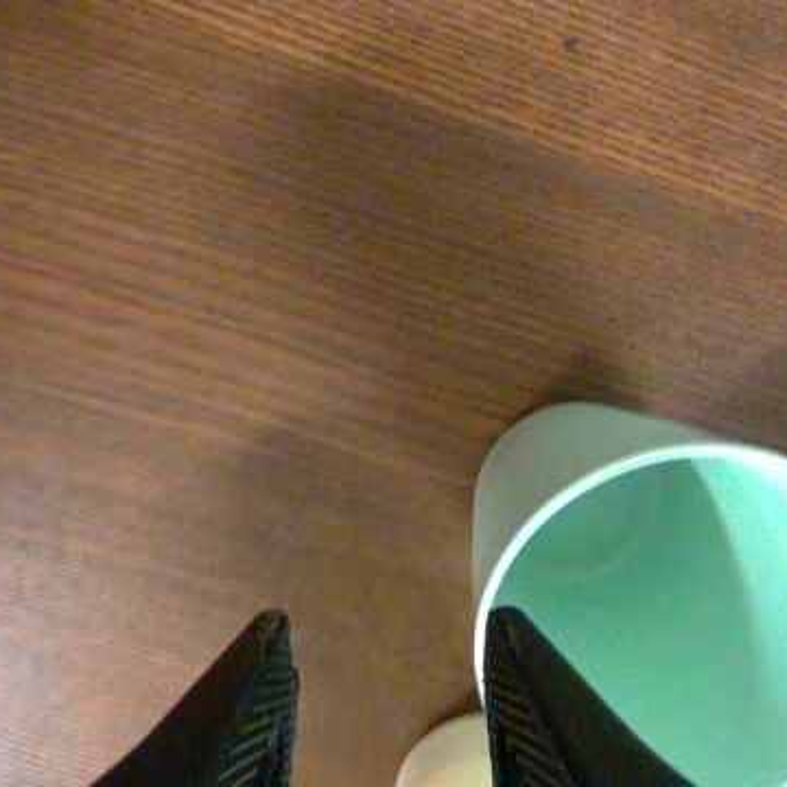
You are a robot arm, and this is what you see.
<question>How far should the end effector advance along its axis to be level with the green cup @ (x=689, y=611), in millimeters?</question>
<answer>63</answer>
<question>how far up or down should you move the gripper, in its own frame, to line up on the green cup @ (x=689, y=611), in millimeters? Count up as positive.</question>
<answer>-53</answer>
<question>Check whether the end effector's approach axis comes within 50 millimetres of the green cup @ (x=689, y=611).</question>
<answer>nope</answer>
